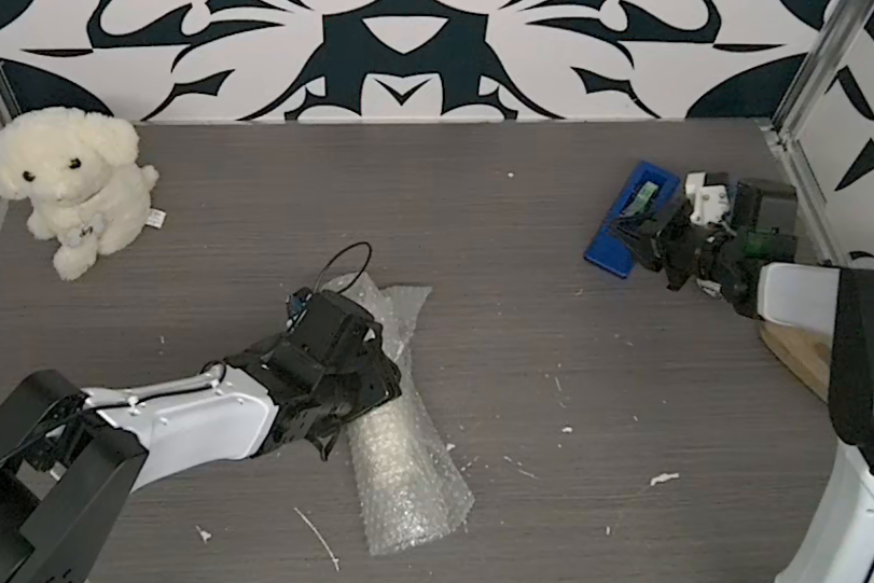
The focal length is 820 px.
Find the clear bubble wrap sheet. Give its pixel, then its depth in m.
(413, 493), 0.829 m
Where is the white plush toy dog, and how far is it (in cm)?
(80, 178), 94.6 cm
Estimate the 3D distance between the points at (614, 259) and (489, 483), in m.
0.340
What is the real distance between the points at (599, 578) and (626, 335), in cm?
29.3
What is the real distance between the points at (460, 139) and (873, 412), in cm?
77.5
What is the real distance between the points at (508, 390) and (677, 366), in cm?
19.9
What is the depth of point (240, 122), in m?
1.262
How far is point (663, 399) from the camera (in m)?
0.957
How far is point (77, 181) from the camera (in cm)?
94.4
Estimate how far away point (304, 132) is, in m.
1.258
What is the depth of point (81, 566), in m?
0.475
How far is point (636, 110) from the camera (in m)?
1.264
